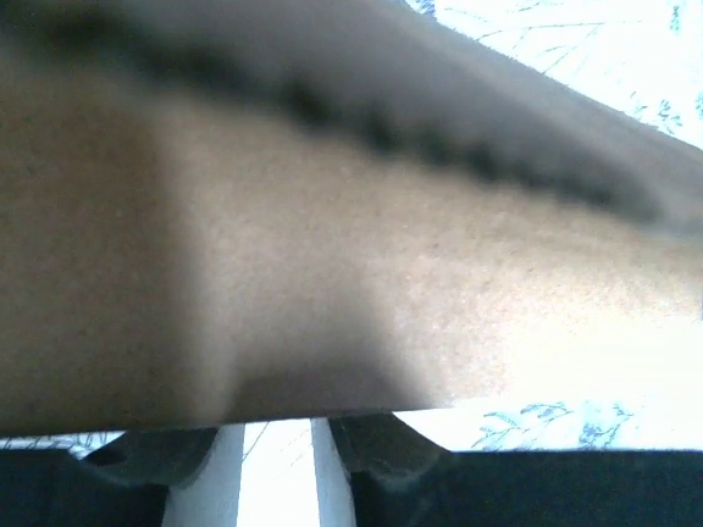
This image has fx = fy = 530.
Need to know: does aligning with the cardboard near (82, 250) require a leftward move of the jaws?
yes
